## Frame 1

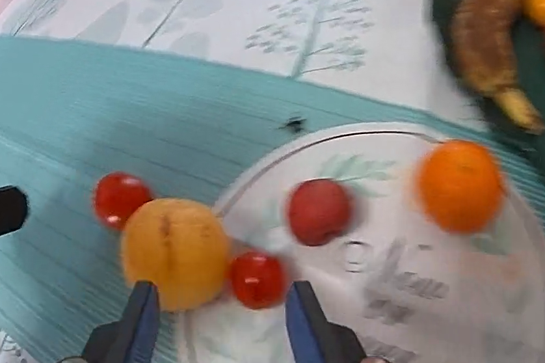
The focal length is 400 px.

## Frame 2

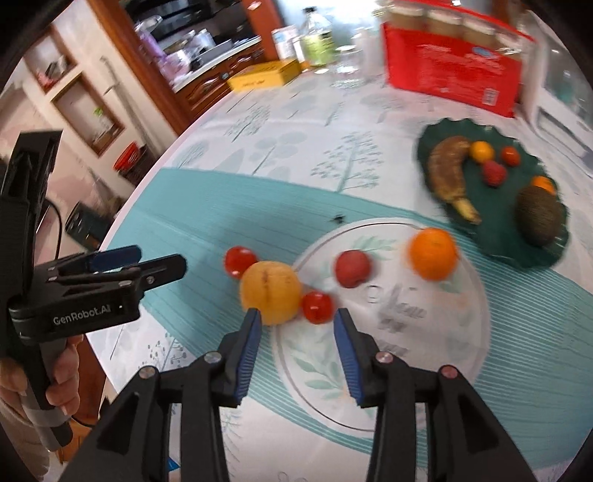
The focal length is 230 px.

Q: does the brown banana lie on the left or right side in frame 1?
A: Right
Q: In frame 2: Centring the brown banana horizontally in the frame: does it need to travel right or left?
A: Left
